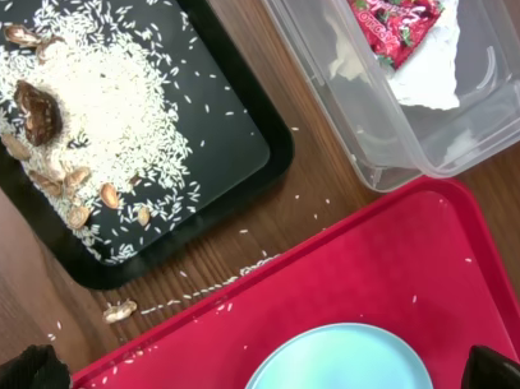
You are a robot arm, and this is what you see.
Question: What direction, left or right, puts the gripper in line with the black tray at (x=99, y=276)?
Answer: left

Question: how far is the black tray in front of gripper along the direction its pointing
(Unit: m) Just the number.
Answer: 0.201

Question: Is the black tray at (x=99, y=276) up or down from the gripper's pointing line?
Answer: down

